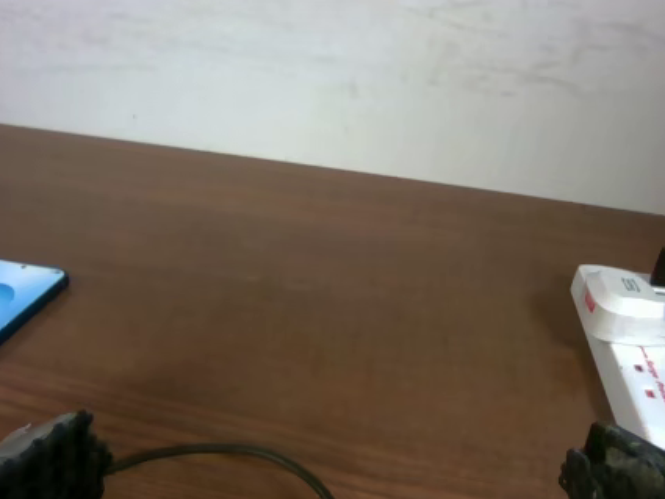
Input: Taking 55 centimeters as the threshold, is the point at (x=277, y=388) beyond it from the camera?
A) Yes
B) No
Output: B) No
Input: Tell me how far into the scene the point at (x=237, y=496) sits, measured from the camera.
A) 25 centimeters
B) 44 centimeters
C) 15 centimeters
Output: A) 25 centimeters
Input: I'd like the distance from the camera to the point at (x=69, y=63).
A) 212 centimeters
B) 114 centimeters
C) 61 centimeters
D) 33 centimeters
Output: C) 61 centimeters
Input: Can you measure the point at (x=166, y=52) to the point at (x=634, y=380)?
A) 56 centimeters
B) 113 centimeters
Output: A) 56 centimeters
Input: At what distance from the camera does the point at (x=166, y=52) appear?
A) 211 centimeters
B) 59 centimeters
C) 111 centimeters
D) 400 centimeters
Output: B) 59 centimeters
Input: What's the range from the camera to the point at (x=180, y=291)?
A) 39 centimeters
B) 82 centimeters
Output: A) 39 centimeters
Input: Work out how far the point at (x=609, y=466) is from the point at (x=69, y=63).
A) 198 centimeters
B) 117 centimeters
C) 69 centimeters
D) 41 centimeters
Output: C) 69 centimeters
